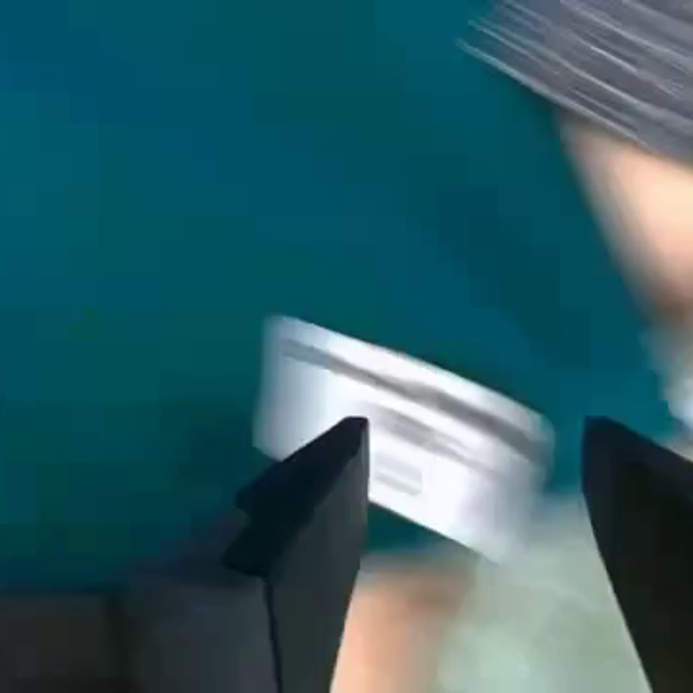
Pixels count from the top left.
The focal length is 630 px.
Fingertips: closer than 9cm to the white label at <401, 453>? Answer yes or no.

yes

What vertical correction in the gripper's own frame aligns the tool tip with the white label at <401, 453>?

down: 2.8cm

